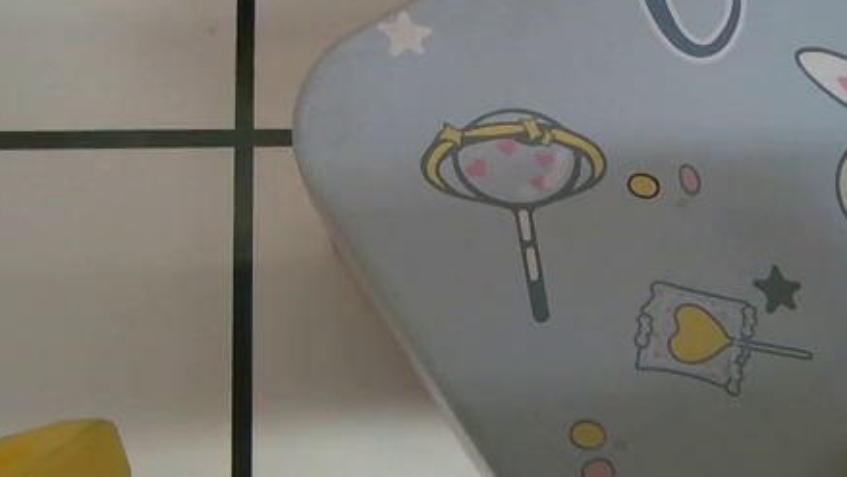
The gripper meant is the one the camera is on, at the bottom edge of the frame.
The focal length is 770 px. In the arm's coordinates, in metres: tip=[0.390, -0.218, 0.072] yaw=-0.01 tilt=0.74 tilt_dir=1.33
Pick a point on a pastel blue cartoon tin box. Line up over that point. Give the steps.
Pastel blue cartoon tin box: at (720, 186)
Spot straight below the gripper: (503, 458)
Offset right in the image ~ 0.026 m
Offset up in the image ~ 0.033 m
Image right, in the arm's axes = (cos(yaw), sin(yaw)) = (cos(-0.01), sin(-0.01)) = (1.000, -0.010)
Image up, in the arm's axes = (-sin(yaw), cos(yaw)) = (0.010, 1.000)
Move = offset right * image right + offset up * image up = 0.026 * (1.000, -0.010) + 0.033 * (0.010, 1.000) = (0.026, 0.033) m
Target = tip + move = (0.390, -0.218) + (0.026, 0.033) = (0.416, -0.185) m
Length of the move = sqrt(0.026**2 + 0.033**2) = 0.042 m
Already lined up (within 0.02 m)? 0.042 >= 0.02, so no
